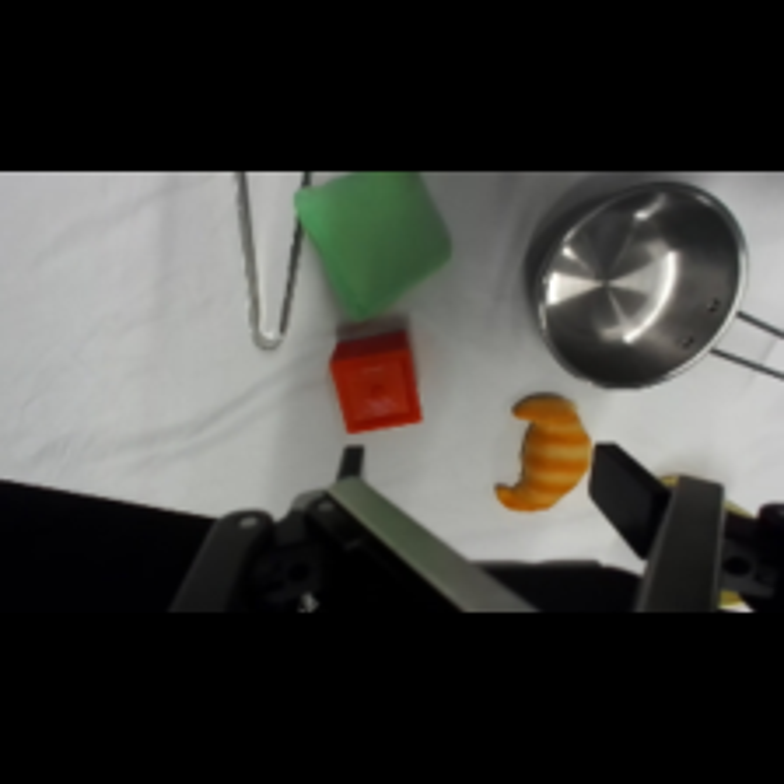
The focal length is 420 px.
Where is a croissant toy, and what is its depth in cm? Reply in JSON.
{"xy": [547, 453], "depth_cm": 34.7}
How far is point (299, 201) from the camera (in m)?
0.241
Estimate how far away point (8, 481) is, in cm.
37.8
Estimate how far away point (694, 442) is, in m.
0.370
